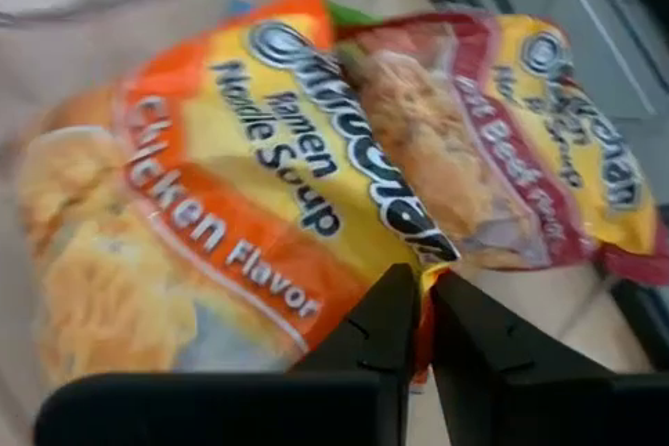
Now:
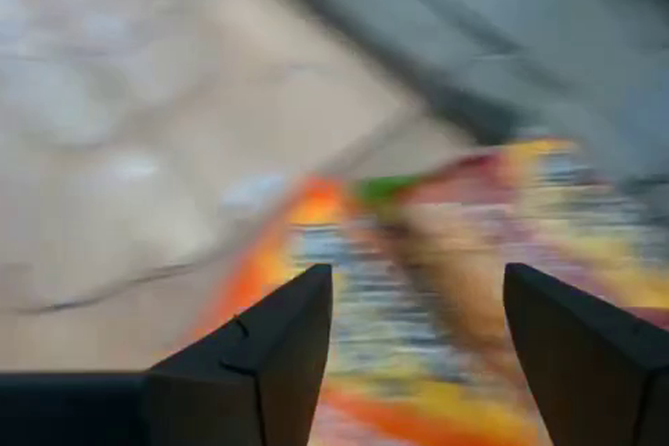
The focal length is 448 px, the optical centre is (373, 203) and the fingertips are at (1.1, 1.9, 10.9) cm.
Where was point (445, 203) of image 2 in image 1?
[407, 56]
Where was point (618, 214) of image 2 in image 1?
[589, 125]
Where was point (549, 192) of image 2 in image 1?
[523, 80]
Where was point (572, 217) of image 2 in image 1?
[544, 115]
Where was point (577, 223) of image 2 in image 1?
[548, 122]
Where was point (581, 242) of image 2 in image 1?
[548, 145]
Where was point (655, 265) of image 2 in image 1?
[612, 192]
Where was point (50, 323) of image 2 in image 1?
out of view
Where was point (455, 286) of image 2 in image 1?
[415, 162]
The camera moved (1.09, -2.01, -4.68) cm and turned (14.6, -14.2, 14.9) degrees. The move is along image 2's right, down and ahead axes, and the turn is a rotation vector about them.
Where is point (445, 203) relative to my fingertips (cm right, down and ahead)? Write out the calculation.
Match in image 1: (407, 56)
Lens distortion: small
With the camera's turn undone = (407, 56) rotated by (-14.6, 14.2, -14.9) degrees = (493, 153)
Disparity in y = 153 - 203 = -50 px
Pixels from centre = 153 - 203 = -50 px
Depth = (focal length × move down - pixels from centre × move ahead) / disparity = (448 × (-2.01) - (-50) × (-4.68)) / (-50) = (-900.48 - 234) / (-50) = -1134.48 / (-50) = 22.7 cm
Right of the camera = (x - centre x) × depth / focal length = (445 - 373) × 22.7 / 448 = 3.6 cm
Down from the camera = (y - centre y) × depth / focal length = (203 - 203) × 22.7 / 448 = 0.0 cm
From the fingertips = (right, down, depth) - fingertips = (3.6, 0.0, 22.7) - (1.1, 1.9, 10.9) = (2.5, -1.9, 11.8) cm
If I closed now, would that point be between the fingertips? no
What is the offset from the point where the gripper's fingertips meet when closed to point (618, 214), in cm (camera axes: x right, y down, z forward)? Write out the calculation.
Match in image 1: (589, 125)
Lens distortion: small
With the camera's turn undone = (589, 125) rotated by (-14.6, 14.2, -14.9) degrees = (720, 160)
Disparity in x = 720 - 618 = 102 px
Pixels from centre = 720 - 373 = 347 px
Depth = (focal length × move right - pixels from centre × move ahead) / disparity = (448 × 1.09 - 347 × (-4.68)) / 102 = (488.32 - (-1623.96)) / 102 = 2112.28 / 102 = 20.7 cm
Right of the camera = (x - centre x) × depth / focal length = (618 - 373) × 20.7 / 448 = 11.3 cm
Down from the camera = (y - centre y) × depth / focal length = (214 - 203) × 20.7 / 448 = 0.5 cm
From the fingertips = (right, down, depth) - fingertips = (11.3, 0.5, 20.7) - (1.1, 1.9, 10.9) = (10.2, -1.4, 9.8) cm
If I closed now, would that point be between the fingertips? no
